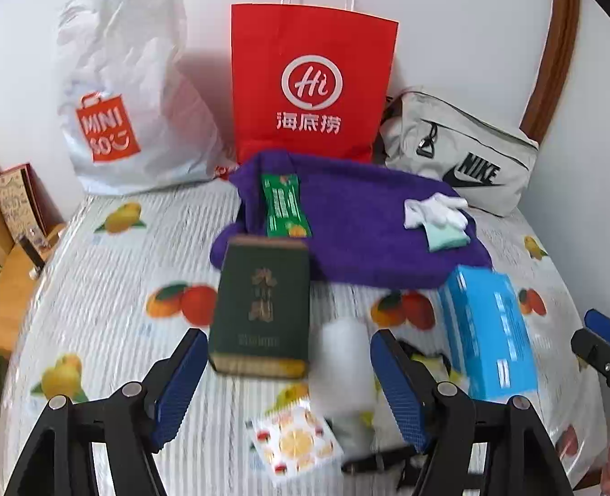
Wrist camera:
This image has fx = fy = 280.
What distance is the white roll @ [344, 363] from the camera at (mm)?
About 211 millimeters
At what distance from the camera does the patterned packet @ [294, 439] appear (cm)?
About 19.4 centimeters
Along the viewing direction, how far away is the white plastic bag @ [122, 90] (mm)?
About 234 millimeters
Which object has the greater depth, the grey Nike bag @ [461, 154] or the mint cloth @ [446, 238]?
The grey Nike bag
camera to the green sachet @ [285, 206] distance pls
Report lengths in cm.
About 37.9 centimeters
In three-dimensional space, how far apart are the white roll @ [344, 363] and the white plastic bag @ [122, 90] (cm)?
About 37.0 centimeters
